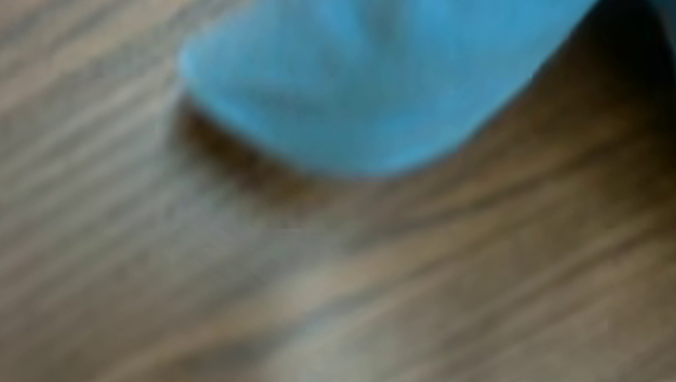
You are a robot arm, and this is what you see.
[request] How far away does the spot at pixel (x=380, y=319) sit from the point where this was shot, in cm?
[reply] 21 cm or so.
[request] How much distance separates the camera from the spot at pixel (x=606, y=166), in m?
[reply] That's 0.23 m.
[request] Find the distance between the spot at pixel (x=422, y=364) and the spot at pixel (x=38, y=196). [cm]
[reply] approx 11 cm
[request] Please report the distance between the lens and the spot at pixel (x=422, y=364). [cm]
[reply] It's about 21 cm away.
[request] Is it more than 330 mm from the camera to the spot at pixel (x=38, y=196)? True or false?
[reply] False.
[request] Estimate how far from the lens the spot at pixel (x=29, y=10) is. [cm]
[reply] Maybe 21 cm.
